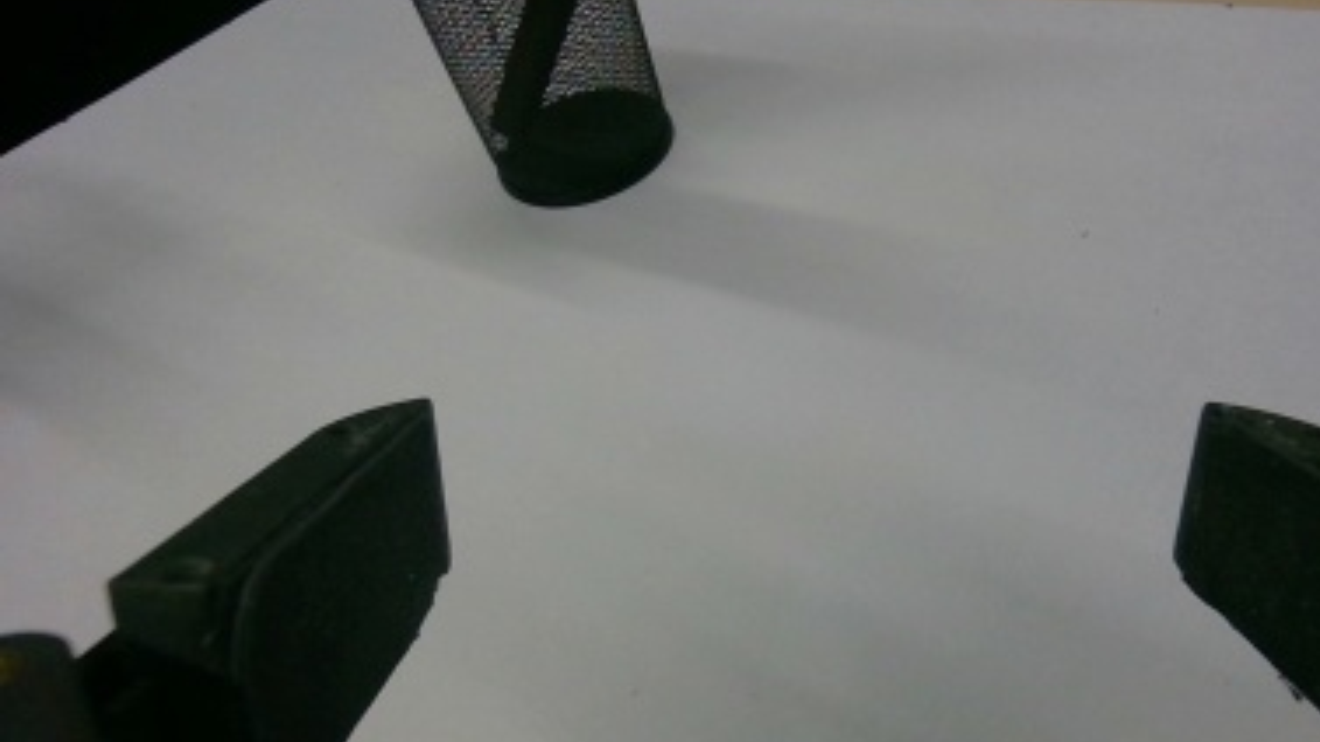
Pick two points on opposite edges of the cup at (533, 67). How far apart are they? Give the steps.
Actual size ≈ 7.5 cm
Opposite edges: (457, 90), (642, 35)
Apparent size = √((642 − 457)² + (90 − 35)²) = 193 px
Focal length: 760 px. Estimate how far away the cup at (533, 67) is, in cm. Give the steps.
Depth = focal length × actual size ÷ apparent size = 760 × 7.5 ÷ 193 = 29.5 cm
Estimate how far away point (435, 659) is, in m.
0.21
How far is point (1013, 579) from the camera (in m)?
0.19
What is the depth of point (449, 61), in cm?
28.6
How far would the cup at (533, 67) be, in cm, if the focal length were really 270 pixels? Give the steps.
Depth = focal length × actual size ÷ apparent size = 270 × 7.5 ÷ 193 = 10.5 cm
